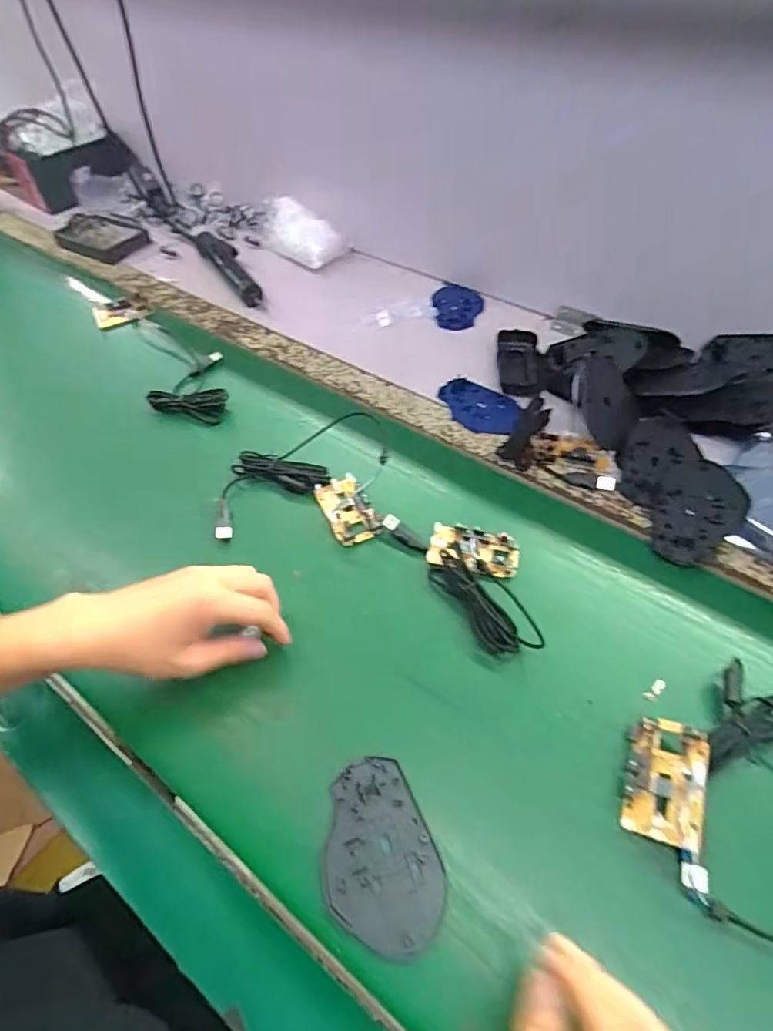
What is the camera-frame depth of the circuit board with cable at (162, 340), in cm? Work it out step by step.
Edge pixels: (93, 315), (228, 399)
Physical size parallel to the image plane ≈ 21.0 cm
Size in pixels = √((228 - 93)² + (399 - 315)²) = 159 px
Focal length ≈ 520 px
Distance = focal length · physical size / size in pixels = 520 · 21.0 / 159 = 68.7 cm
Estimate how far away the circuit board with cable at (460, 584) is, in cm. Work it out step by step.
Edge pixels: (391, 514), (507, 656)
Physical size parallel to the image plane ≈ 16.1 cm
Size in pixels = √((507 - 391)² + (656 - 514)²) = 183 px
Distance = focal length · physical size / size in pixels = 520 · 16.1 / 183 = 45.7 cm
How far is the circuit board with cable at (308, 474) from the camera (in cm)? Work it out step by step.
Edge pixels: (215, 516), (385, 431)
Physical size parallel to the image plane ≈ 18.9 cm
Size in pixels = √((385 - 215)² + (516 - 431)²) = 190 px
Distance = focal length · physical size / size in pixels = 520 · 18.9 / 190 = 51.7 cm
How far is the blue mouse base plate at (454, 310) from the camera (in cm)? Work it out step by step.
Edge pixels: (431, 305), (484, 305)
Physical size parallel to the image plane ≈ 7.7 cm
Size in pixels = 484 - 431 = 53 px
Distance = focal length · physical size / size in pixels = 520 · 7.7 / 53 = 75.5 cm
